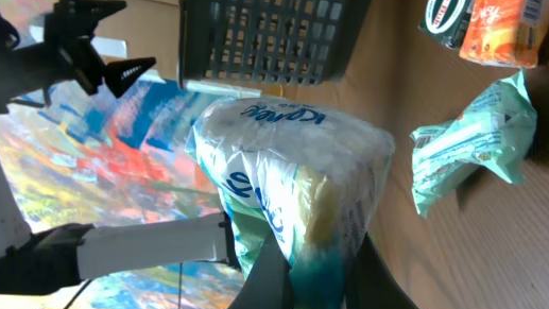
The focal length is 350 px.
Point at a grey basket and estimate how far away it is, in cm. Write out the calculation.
Location: (274, 4)
Opposite edges: (180, 8), (365, 9)
Size in pixels = √((365 − 180)² + (9 − 8)²) = 185 px
Physical size ≈ 28.1 cm
Distance = focal length × physical size / size in pixels = 350 × 28.1 / 185 = 53.2 cm
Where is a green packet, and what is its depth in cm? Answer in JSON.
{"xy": [486, 139], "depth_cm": 21.3}
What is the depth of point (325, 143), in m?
0.083
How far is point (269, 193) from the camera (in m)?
0.079
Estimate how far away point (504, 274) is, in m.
0.228
